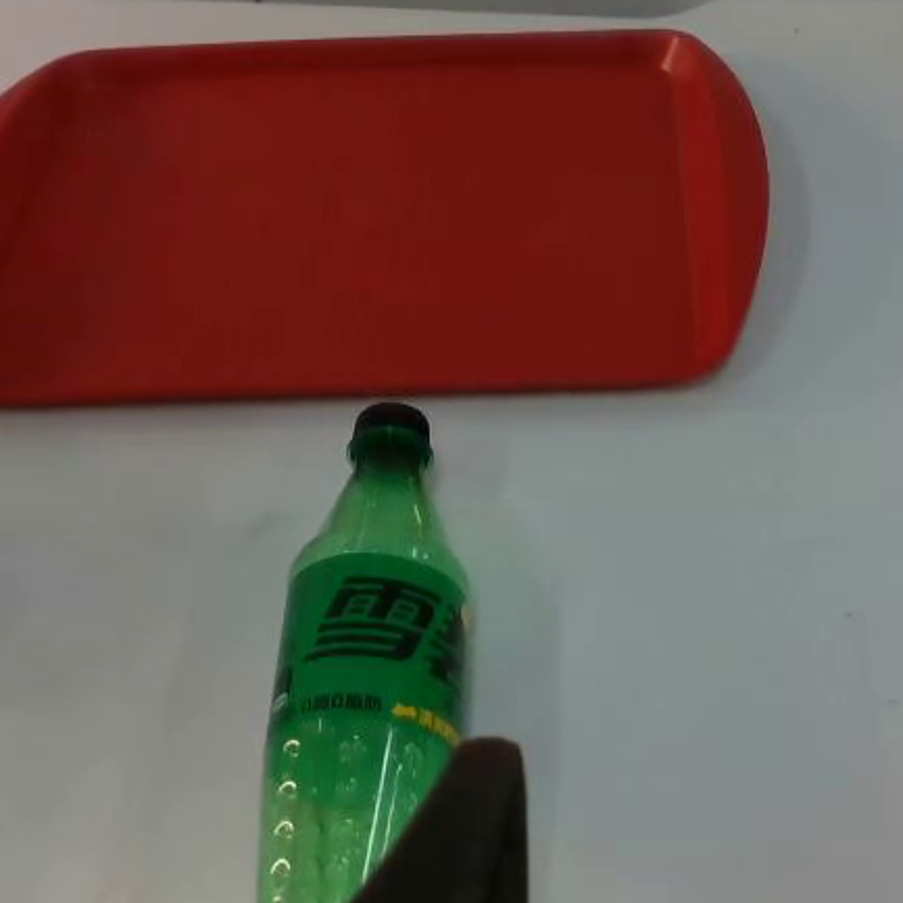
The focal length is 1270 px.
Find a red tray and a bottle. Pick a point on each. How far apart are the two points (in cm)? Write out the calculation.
Red tray: at (526, 209), depth ≈ 61.3 cm
Bottle: at (363, 716), depth ≈ 37.2 cm
Offset in the image plane ≈ 20.3 cm
Depth offset = 61.3 - 37.2 = 24.1 cm
Straight-line distance = √(offset in the image plane² + depth offset²) = √(20.3² + 24.1²) = 31.5 cm
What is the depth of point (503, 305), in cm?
56.8
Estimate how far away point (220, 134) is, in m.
0.66
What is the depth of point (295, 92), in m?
0.69
